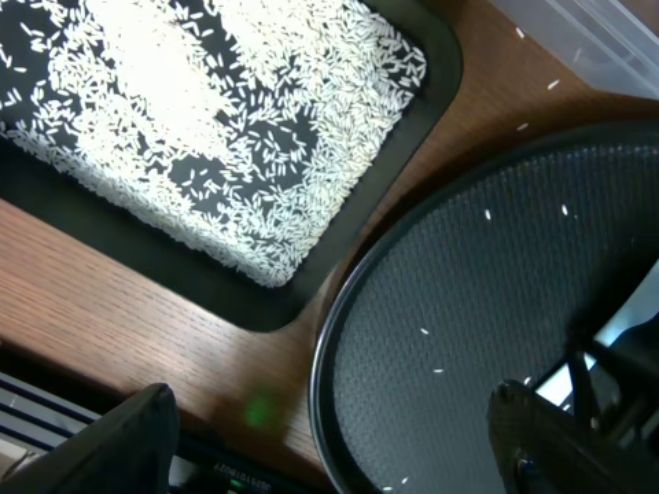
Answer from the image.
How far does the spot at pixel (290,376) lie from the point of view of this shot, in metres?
About 0.316 m.
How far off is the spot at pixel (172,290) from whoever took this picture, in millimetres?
About 248 mm.
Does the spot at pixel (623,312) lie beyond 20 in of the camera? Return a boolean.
False
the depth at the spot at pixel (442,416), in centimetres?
About 31.9 cm.
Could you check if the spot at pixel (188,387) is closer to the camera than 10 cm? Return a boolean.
False
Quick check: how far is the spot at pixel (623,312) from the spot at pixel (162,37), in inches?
About 12.6 in.
